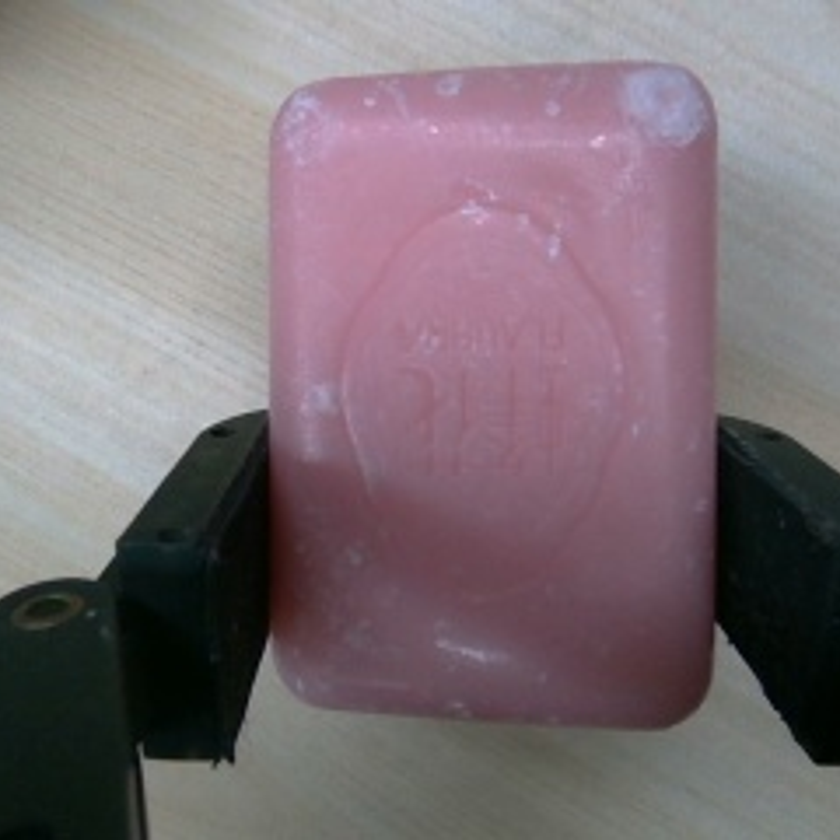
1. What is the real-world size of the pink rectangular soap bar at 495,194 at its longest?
2.7in end to end.
